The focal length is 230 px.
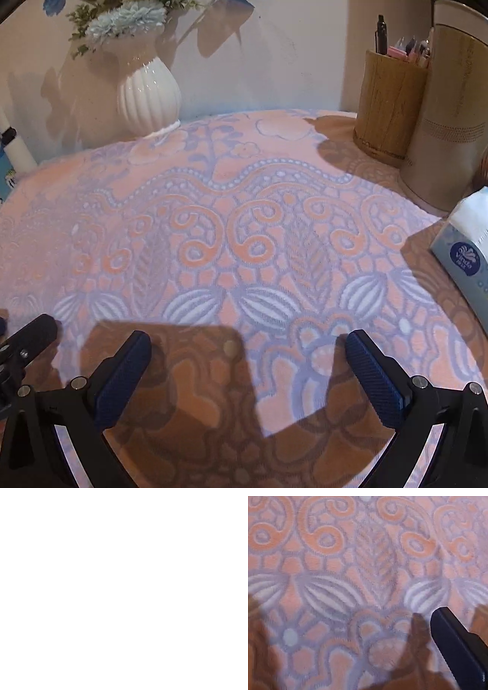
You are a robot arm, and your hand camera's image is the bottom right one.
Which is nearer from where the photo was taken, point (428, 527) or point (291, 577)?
point (291, 577)

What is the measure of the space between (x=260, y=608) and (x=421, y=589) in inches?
3.57

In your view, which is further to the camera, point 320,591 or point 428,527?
point 428,527

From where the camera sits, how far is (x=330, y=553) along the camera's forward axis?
0.432ft

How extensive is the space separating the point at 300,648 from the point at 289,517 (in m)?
0.084

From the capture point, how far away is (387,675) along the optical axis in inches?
4.39

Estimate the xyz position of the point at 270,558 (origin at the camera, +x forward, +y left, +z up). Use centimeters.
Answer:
(12.1, 5.5, 1.8)

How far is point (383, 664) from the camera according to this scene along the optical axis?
113mm

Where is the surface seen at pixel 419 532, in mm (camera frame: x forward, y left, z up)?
(154, -37, 41)

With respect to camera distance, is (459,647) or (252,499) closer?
(459,647)

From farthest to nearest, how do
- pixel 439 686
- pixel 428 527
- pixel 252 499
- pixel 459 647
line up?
pixel 428 527, pixel 252 499, pixel 439 686, pixel 459 647

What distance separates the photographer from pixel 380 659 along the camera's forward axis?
114 millimetres

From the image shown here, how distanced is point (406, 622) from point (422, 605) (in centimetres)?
1.5

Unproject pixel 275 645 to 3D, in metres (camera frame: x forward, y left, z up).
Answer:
(0.104, 0.044, -0.028)

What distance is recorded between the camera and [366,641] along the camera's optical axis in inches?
4.57

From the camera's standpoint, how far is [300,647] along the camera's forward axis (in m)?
0.107

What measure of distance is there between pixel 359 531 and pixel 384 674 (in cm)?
8.8

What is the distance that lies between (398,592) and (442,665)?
0.049 meters

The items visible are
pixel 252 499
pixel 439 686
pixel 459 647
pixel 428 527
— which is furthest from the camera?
pixel 428 527

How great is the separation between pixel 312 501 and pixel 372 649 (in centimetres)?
10.4

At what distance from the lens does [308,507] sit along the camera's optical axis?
0.142m

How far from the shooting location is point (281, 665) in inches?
3.99

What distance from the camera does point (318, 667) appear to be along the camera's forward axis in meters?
0.106
